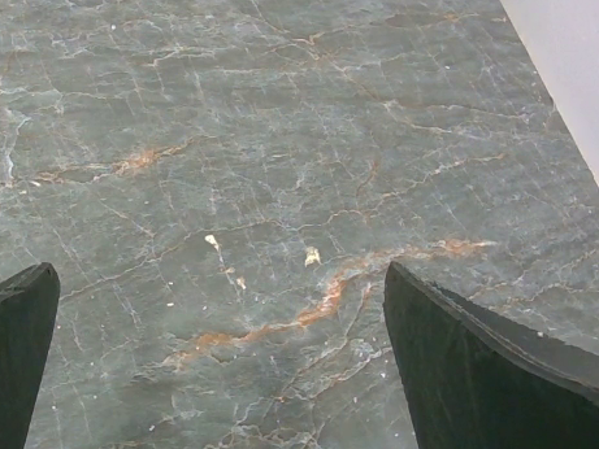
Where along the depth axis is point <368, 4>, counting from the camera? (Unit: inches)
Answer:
15.9 inches
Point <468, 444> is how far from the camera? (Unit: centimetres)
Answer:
10.5 centimetres
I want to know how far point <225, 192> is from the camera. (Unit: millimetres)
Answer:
273 millimetres
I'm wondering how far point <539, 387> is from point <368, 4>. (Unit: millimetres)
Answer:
369 millimetres
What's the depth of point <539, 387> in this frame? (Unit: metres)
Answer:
0.083 metres
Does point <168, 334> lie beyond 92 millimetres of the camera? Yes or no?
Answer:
yes
